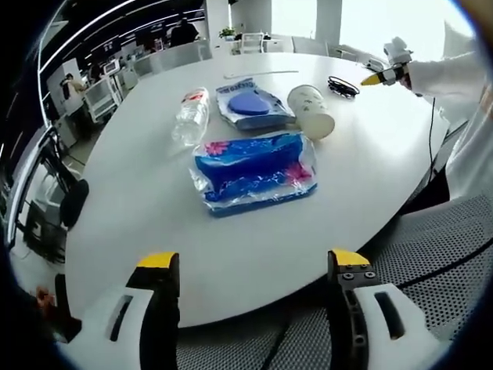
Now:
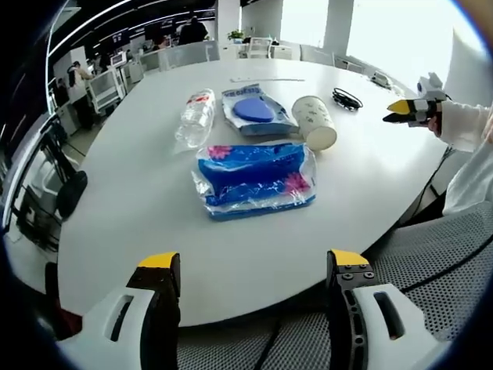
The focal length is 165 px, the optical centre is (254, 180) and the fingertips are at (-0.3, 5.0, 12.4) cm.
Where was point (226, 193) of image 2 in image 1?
[225, 189]
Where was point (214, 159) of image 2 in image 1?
[211, 155]
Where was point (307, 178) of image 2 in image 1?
[308, 167]
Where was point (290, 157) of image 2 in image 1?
[288, 147]
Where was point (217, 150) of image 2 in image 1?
[214, 147]
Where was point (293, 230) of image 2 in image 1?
[295, 221]
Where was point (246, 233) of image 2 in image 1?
[248, 227]
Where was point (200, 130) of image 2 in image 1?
[196, 128]
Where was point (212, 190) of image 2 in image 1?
[211, 186]
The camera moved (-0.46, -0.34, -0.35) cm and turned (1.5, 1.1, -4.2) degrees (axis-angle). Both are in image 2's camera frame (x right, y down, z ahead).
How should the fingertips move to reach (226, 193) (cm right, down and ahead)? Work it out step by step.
Same point in image 1: (225, 189)
Lens distortion: small
Corrected for the turn = (225, 189) rotated by (-1.5, -1.1, 4.2) degrees = (221, 191)
Parallax in x = 221 - 226 = -5 px, too small to triangulate
Estimated depth: about 18.0 cm
Right of the camera = (x - centre x) * depth / focal length = (226 - 254) * 18.0 / 165 = -3.1 cm
Down from the camera = (y - centre y) * depth / focal length = (193 - 180) * 18.0 / 165 = 1.4 cm
Offset = (right, down, depth) - fingertips = (-3.1, 1.4, 18.0) - (-0.3, 5.0, 12.4) = (-2.8, -3.6, 5.6) cm
Between the fingers? no
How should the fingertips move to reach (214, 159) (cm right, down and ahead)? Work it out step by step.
Same point in image 1: (211, 155)
Lens distortion: small
Corrected for the turn = (211, 155) rotated by (-1.5, -1.1, 4.2) degrees = (210, 156)
Parallax in x = 210 - 214 = -4 px, too small to triangulate
Estimated depth: about 21.9 cm
Right of the camera: about -5.5 cm
Down from the camera: about -2.9 cm
Offset = (right, down, depth) - fingertips = (-5.5, -2.9, 21.9) - (-0.3, 5.0, 12.4) = (-5.2, -7.9, 9.5) cm
Between the fingers? no
